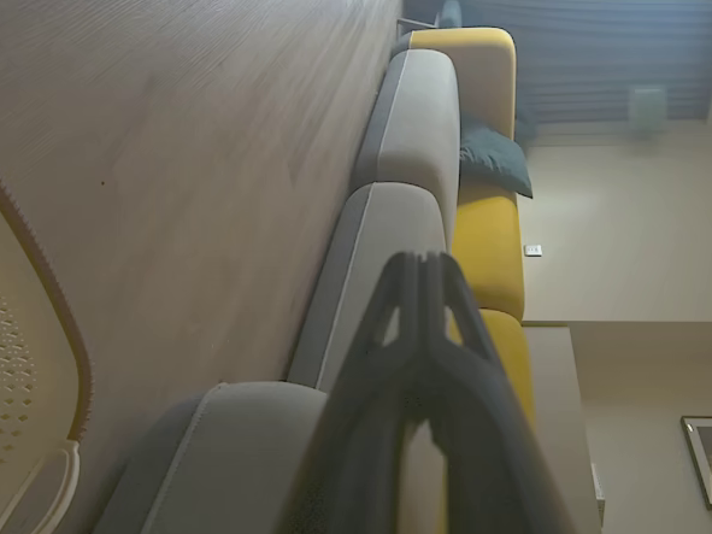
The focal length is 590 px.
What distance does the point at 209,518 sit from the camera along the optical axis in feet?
2.354

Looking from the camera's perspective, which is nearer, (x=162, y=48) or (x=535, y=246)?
(x=162, y=48)

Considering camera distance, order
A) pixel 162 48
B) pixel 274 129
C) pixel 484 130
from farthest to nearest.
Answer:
pixel 484 130 > pixel 274 129 > pixel 162 48

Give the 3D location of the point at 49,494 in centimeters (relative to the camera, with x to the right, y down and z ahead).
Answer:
(-23.9, 17.7, 51.5)

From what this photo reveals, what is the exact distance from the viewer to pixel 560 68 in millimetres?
3310

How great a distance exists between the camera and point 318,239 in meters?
1.715

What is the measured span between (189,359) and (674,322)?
6.668ft

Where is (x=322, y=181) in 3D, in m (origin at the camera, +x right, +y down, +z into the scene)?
(-0.100, -0.252, 1.726)

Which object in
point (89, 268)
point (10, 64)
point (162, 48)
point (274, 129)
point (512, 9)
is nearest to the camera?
point (10, 64)

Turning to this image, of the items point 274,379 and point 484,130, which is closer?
point 274,379

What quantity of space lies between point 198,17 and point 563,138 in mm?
2936

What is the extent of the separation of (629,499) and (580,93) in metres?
2.346

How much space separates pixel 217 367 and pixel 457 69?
2050mm

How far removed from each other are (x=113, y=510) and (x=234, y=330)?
0.482 m

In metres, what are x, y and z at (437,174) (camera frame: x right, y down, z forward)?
(0.274, -0.317, 1.971)

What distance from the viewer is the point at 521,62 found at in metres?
3.333

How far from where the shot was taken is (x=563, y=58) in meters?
3.274

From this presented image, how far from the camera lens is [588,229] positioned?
281.7 cm

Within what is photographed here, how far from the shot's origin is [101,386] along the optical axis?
0.828m

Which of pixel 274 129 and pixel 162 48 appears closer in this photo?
pixel 162 48

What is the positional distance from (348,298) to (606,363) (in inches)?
59.18

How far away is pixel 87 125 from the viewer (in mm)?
767

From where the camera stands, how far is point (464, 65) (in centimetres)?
267.8
